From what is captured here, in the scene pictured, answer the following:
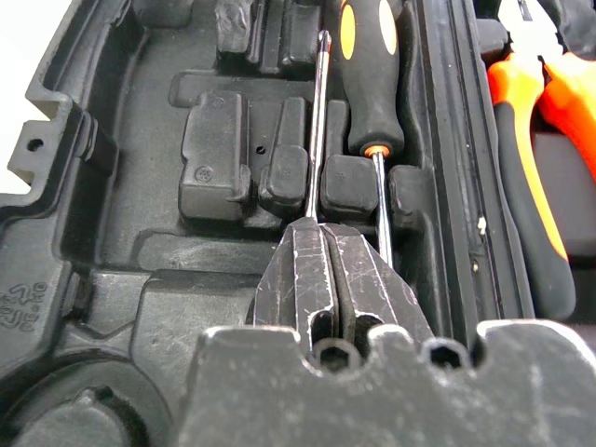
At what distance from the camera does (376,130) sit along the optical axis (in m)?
0.12

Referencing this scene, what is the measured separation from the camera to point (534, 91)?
5.06 inches

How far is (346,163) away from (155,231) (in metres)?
0.07

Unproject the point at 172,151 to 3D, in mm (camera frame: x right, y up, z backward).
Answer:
(-45, 25, -134)

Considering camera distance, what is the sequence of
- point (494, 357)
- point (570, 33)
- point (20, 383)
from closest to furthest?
point (494, 357) < point (20, 383) < point (570, 33)

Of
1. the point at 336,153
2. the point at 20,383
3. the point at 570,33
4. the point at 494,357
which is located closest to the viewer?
the point at 494,357

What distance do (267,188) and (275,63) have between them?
67 millimetres

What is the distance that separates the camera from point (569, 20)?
0.476 ft

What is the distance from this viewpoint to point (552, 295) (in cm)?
9.9

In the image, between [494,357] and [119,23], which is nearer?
[494,357]

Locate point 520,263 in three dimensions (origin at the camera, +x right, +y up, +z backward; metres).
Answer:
(0.062, -0.012, -0.100)

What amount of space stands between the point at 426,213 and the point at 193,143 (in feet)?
0.25

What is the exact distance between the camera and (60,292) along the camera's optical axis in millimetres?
98

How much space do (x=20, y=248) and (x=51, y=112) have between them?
0.150 ft

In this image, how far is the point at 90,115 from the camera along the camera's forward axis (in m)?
0.12

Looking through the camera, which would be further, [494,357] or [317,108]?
[317,108]

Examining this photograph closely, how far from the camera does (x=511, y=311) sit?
9.6 centimetres

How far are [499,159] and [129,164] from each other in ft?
0.41

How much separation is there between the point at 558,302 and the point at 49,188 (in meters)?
0.15

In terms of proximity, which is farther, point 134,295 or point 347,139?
point 347,139

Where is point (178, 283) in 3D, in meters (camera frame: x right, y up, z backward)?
(-0.033, -0.018, -0.102)

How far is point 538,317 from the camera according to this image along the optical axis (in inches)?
3.85

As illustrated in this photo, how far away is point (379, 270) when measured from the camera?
71 mm
